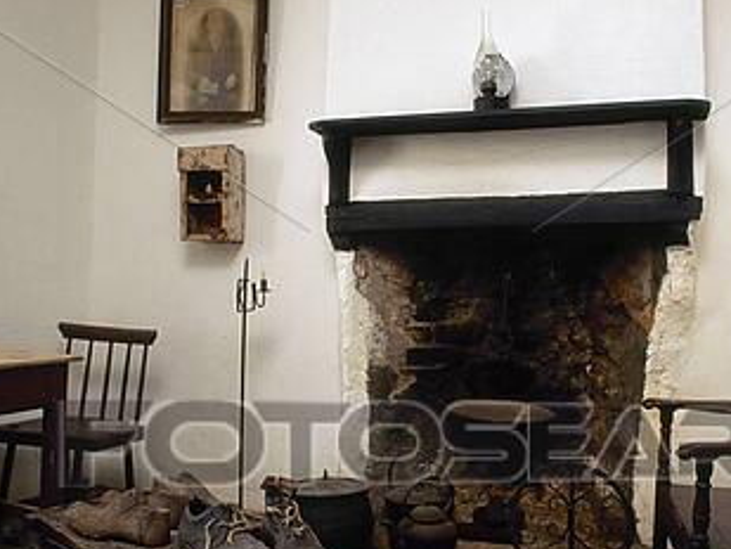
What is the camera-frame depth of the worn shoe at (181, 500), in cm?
158.7
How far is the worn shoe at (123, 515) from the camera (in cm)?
148.5
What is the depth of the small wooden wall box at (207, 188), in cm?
265.8
